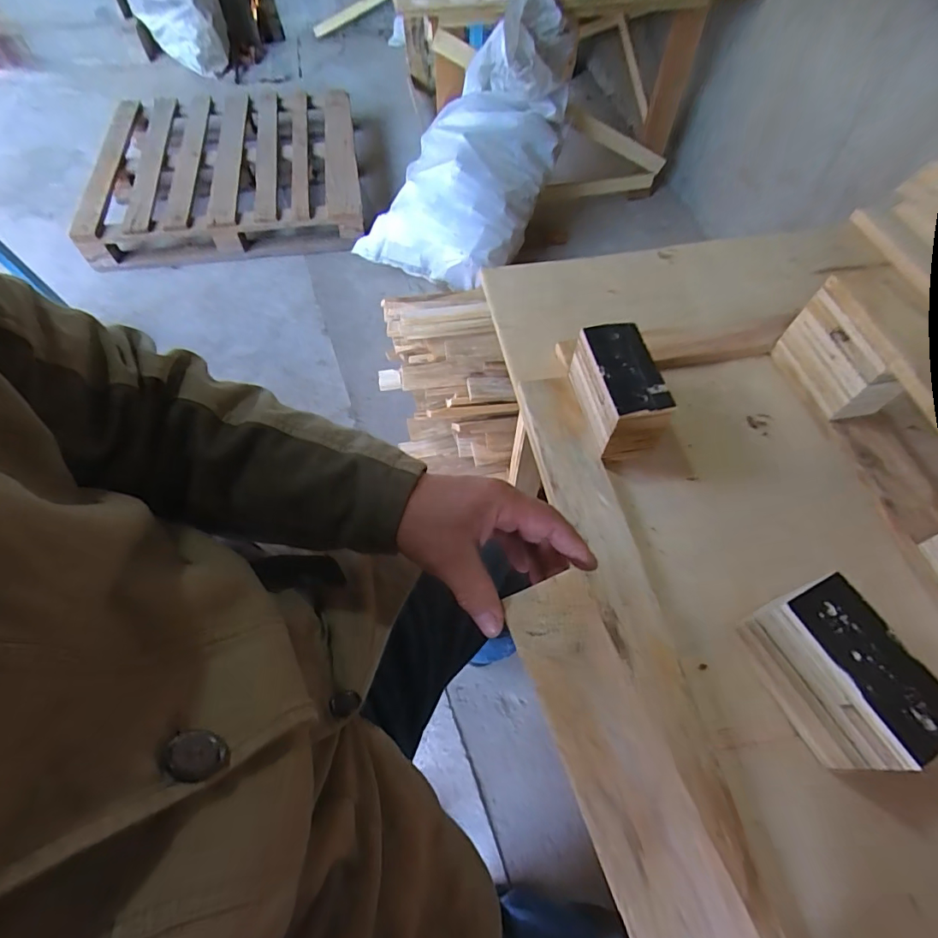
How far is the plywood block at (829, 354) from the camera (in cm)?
52.5
